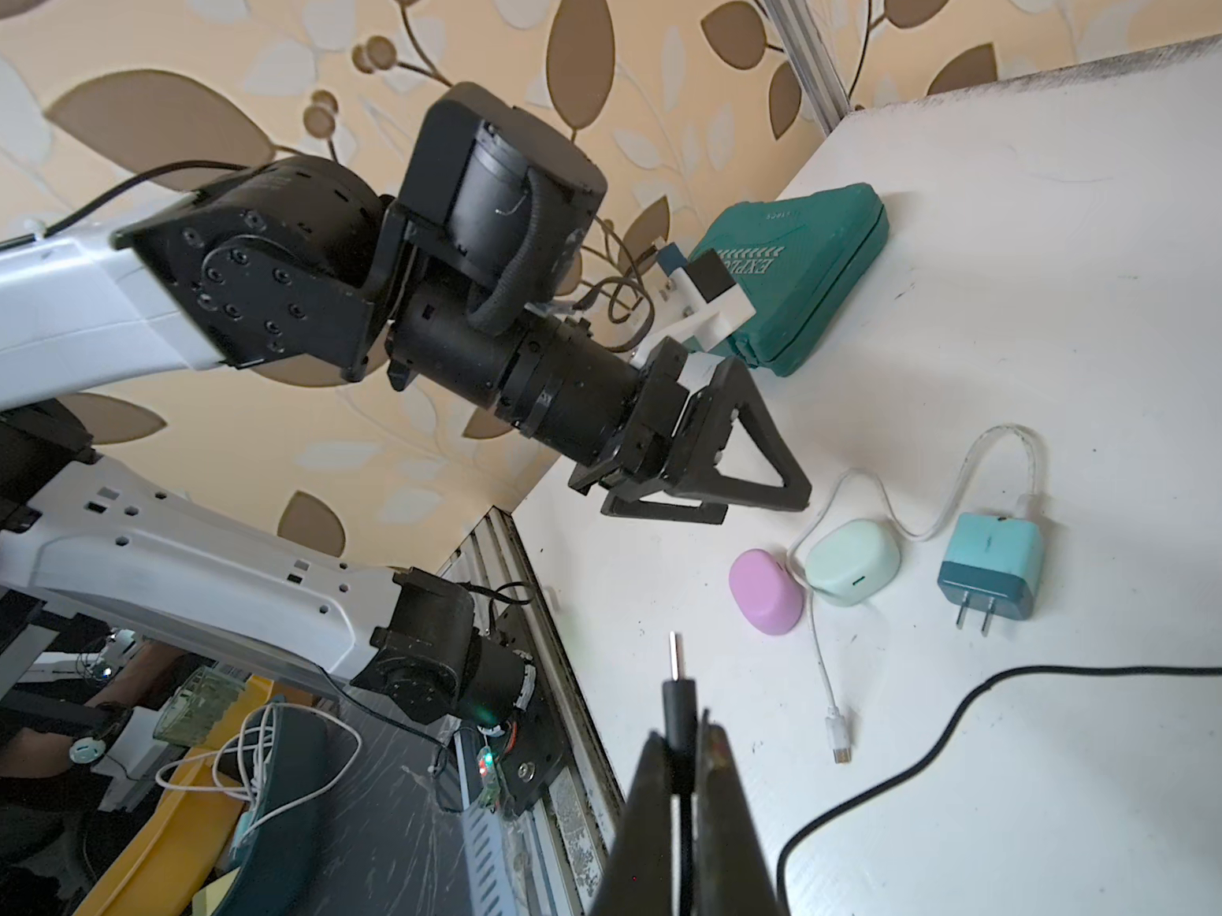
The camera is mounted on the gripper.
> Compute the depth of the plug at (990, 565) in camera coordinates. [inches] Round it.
11 inches
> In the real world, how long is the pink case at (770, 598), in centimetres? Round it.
6 centimetres
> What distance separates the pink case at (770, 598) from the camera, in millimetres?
354 millimetres
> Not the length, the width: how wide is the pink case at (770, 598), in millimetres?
39 millimetres
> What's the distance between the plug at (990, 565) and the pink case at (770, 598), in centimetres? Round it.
13 centimetres
